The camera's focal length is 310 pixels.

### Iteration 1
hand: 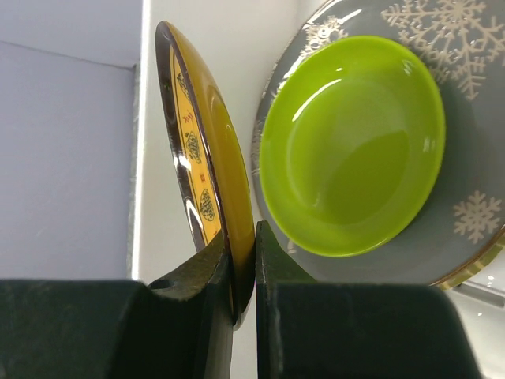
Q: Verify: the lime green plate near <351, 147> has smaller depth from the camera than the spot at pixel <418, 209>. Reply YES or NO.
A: NO.
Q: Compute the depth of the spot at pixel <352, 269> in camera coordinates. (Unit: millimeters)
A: 207 mm or so.
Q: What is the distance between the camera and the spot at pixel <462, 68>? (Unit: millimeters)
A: The camera is 162 mm from the spot at pixel <462, 68>.
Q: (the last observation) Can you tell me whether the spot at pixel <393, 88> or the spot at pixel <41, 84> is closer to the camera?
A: That's the spot at pixel <393, 88>.
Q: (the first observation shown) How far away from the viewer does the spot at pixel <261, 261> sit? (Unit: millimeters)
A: Its depth is about 92 mm.

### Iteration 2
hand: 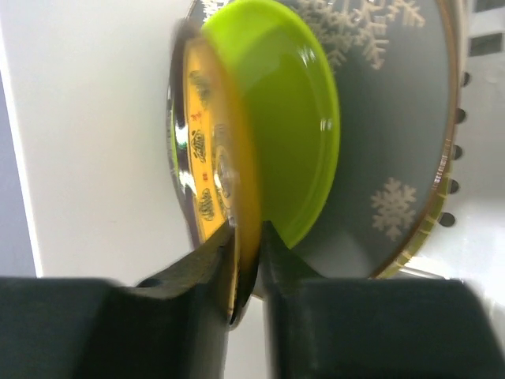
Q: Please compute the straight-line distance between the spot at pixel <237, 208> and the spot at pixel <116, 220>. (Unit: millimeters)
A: Around 157 mm.
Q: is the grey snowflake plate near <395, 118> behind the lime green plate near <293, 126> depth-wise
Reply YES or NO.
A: NO.
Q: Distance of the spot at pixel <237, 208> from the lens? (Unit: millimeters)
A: Looks like 125 mm.
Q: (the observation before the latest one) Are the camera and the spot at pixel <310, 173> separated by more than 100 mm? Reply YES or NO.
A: YES.
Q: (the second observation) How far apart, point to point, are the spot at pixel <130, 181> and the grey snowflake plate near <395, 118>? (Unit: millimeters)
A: My estimate is 201 mm.
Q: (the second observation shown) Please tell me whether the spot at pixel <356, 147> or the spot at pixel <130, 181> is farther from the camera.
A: It's the spot at pixel <130, 181>.
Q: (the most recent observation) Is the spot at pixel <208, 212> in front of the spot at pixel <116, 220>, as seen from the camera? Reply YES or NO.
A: YES.
